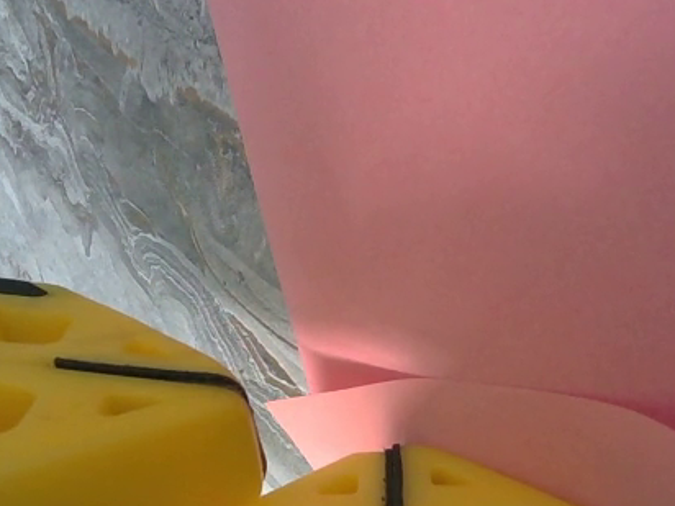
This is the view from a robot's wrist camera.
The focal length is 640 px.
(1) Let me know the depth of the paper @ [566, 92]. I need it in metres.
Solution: Approx. 0.060 metres.
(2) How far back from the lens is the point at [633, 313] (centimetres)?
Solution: Approx. 6.0 centimetres.
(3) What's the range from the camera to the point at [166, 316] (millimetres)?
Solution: Approx. 152 millimetres.
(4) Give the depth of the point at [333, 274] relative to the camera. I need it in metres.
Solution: Approx. 0.096 metres.
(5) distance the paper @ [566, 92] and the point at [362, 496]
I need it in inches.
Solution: Approx. 2.0 inches.
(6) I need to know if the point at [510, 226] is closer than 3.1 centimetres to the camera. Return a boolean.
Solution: False
